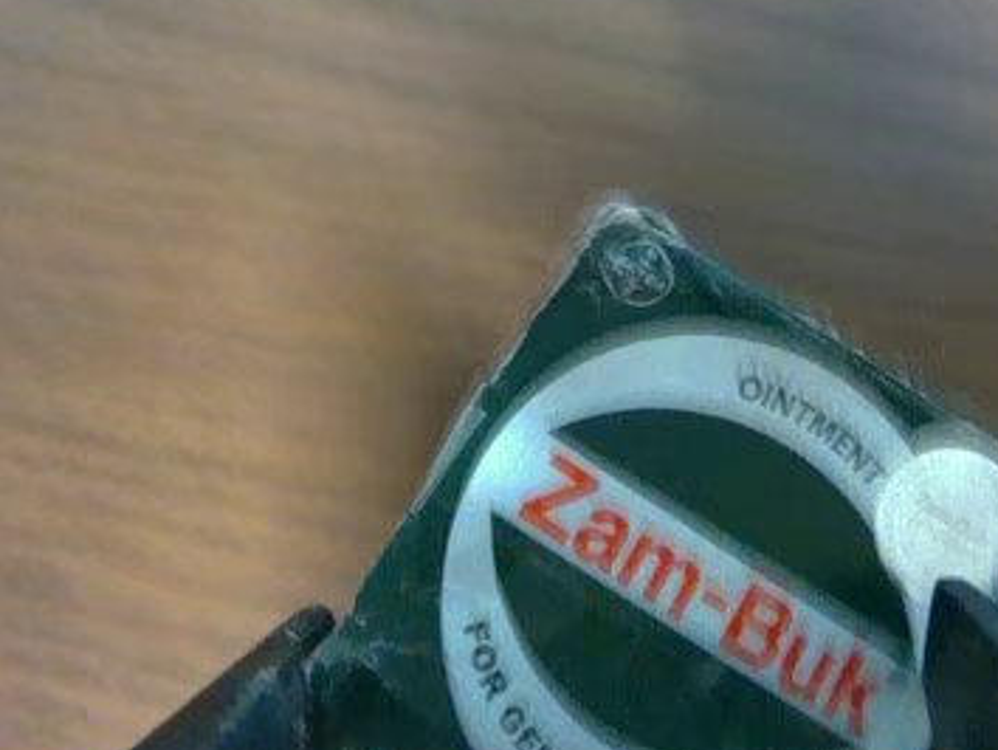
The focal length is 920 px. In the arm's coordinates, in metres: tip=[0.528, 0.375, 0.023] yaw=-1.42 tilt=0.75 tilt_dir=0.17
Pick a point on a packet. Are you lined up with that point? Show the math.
Packet: pixel (618, 664)
Spot straight below the gripper: (618, 683)
Error right in the picture ≈ 0.000 m
Error up in the picture ≈ 0.002 m
Picture right, in the arm's axes = (cos(yaw), sin(yaw)) = (cos(-1.42), sin(-1.42)) = (0.150, -0.989)
Picture up, in the arm's axes = (-sin(yaw), cos(yaw)) = (0.989, 0.150)
Move = error right × picture right + error up × picture up = 0.000 × (0.150, -0.989) + 0.002 × (0.989, 0.150) = (0.002, 0.000) m
Goal = tip + move = (0.528, 0.375) + (0.002, 0.000) = (0.530, 0.375) m
Length of the move = √(0.002² + 0.000²) = 0.002 m
Lined up (within 0.02 m)? 0.002 < 0.02, so yes
